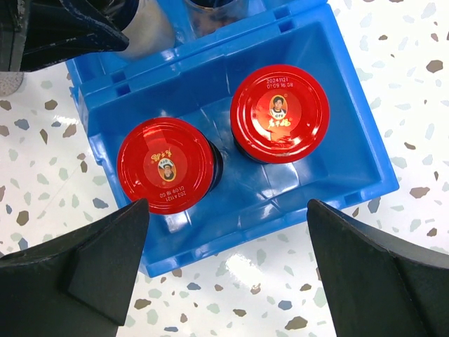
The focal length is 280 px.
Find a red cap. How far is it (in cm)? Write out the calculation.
Position in the image: (279, 107)
Opposite edges: (280, 64), (280, 163)
Span in pixels = 163 − 64 = 99 px
True span ≈ 6.5 cm
Depth = focal length × true span ÷ span in pixels = 280 × 6.5 ÷ 99 = 18.4 cm
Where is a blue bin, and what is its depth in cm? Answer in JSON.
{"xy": [257, 199], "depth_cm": 31.7}
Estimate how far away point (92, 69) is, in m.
0.298
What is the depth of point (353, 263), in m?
0.090
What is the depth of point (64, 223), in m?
0.328
